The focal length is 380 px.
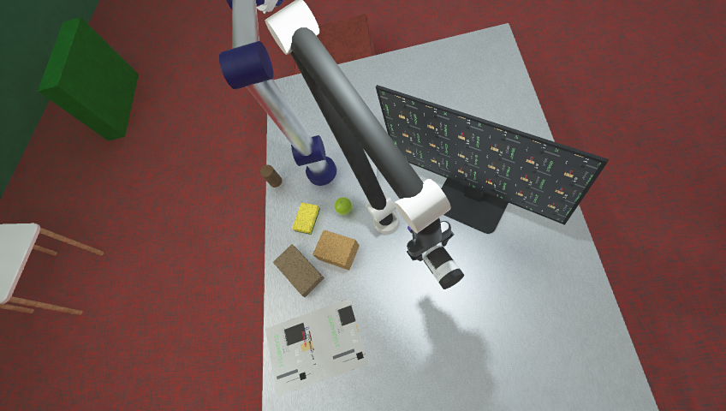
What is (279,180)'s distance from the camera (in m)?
1.48

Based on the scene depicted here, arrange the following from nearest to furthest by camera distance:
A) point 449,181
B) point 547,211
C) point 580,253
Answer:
point 547,211 → point 580,253 → point 449,181

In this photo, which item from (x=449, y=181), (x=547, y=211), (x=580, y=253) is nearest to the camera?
(x=547, y=211)

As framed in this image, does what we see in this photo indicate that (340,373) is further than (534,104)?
No

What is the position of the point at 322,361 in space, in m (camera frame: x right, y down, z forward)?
(-0.125, 0.481, 1.183)

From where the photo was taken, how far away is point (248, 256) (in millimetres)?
2270

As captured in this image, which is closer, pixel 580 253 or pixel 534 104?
pixel 580 253

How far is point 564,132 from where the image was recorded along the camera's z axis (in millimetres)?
2171

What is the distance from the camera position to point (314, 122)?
5.217 feet

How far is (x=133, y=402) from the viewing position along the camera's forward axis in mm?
2048

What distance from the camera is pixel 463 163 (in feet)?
3.61

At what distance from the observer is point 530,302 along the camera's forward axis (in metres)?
1.13

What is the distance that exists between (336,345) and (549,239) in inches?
29.02

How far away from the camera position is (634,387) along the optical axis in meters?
0.99

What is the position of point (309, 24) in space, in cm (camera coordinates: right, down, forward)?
(-9.4, -32.0, 67.8)

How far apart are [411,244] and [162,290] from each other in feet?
6.67

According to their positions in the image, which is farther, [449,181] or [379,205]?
[449,181]

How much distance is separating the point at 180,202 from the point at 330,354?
1.82 metres

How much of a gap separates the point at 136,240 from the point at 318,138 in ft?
6.01

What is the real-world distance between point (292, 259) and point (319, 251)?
0.11 m

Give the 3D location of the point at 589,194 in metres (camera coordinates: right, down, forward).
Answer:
(1.176, -0.056, 1.994)

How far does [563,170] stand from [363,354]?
0.76 m

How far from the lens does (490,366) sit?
1.08 metres
